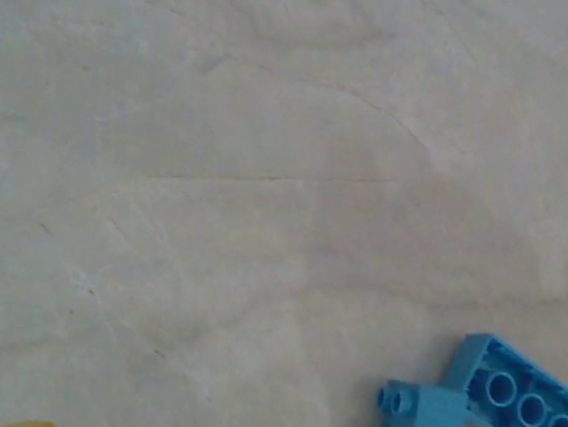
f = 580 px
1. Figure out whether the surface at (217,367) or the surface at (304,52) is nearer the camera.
surface at (217,367)
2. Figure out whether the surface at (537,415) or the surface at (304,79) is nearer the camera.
surface at (537,415)
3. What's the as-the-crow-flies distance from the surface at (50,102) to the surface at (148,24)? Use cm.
4.9
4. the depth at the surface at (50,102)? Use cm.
22.5
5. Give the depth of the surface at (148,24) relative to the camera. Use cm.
23.9
